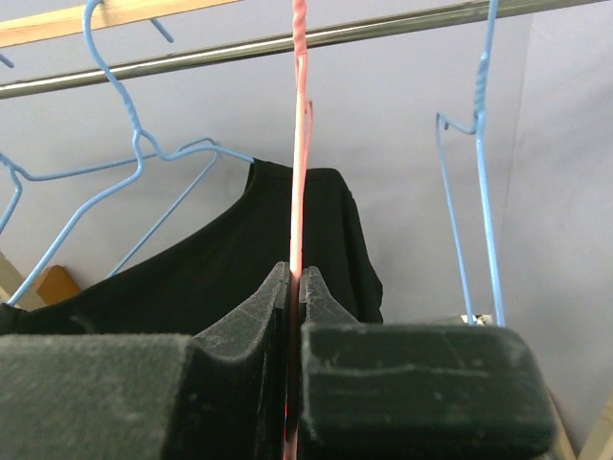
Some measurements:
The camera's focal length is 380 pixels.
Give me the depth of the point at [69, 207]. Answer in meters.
0.502 m
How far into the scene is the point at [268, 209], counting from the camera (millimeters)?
338 mm
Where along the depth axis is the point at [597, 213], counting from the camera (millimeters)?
383 mm
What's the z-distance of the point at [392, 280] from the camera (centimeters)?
65.0 cm
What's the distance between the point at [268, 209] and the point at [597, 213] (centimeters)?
33.5 cm
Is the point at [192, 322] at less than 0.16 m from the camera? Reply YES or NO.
NO
